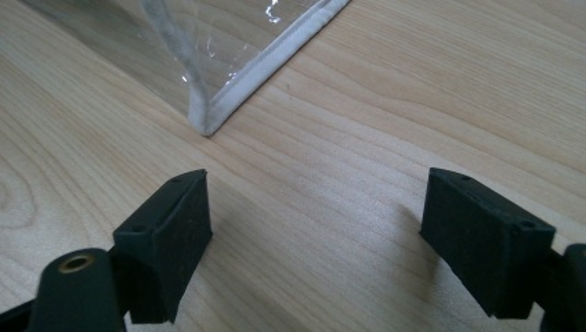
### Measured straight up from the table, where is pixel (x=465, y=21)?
0.0 centimetres.

